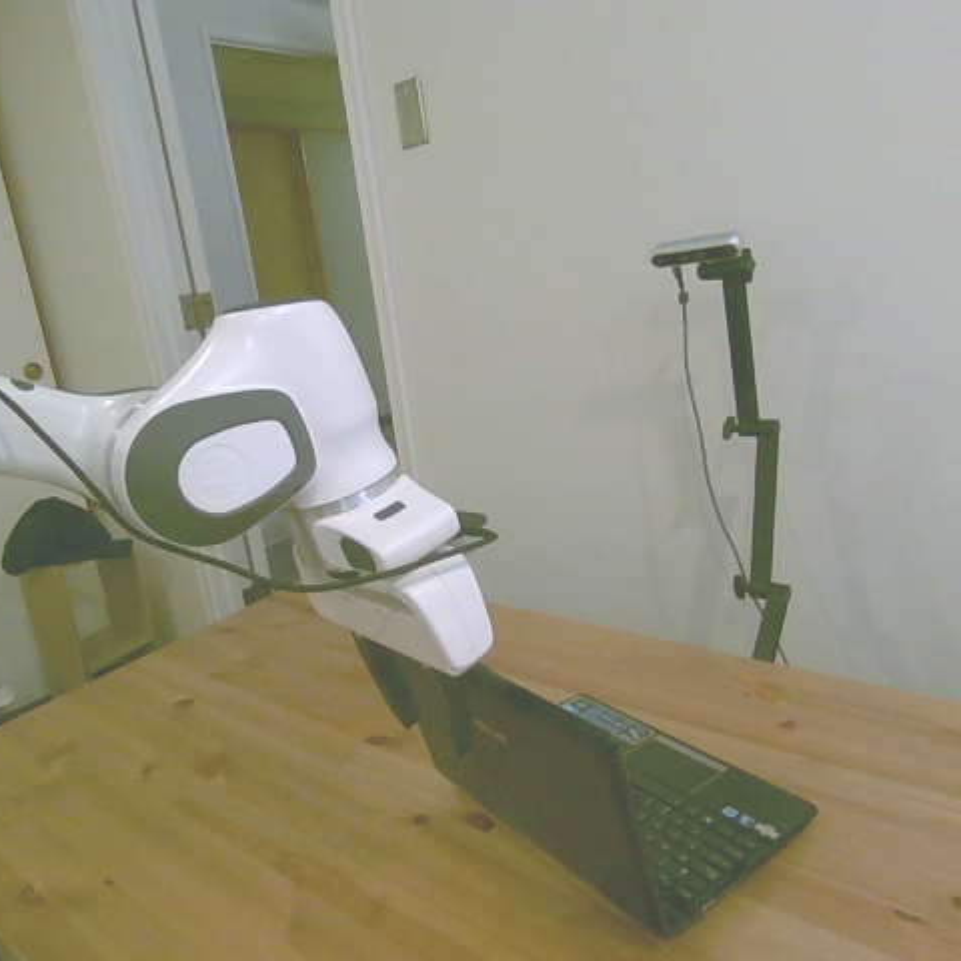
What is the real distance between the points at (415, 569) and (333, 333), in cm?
15.8
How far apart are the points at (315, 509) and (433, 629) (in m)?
0.109
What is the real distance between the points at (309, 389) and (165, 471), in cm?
10.2
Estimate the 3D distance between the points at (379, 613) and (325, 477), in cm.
11.1
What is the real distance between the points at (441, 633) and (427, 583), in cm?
3.2
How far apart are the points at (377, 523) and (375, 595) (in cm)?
7.3
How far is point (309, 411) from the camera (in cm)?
49.0
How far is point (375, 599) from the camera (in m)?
0.551
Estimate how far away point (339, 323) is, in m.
0.508
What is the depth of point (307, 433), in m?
0.479
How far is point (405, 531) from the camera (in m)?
0.491
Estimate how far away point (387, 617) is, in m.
0.546
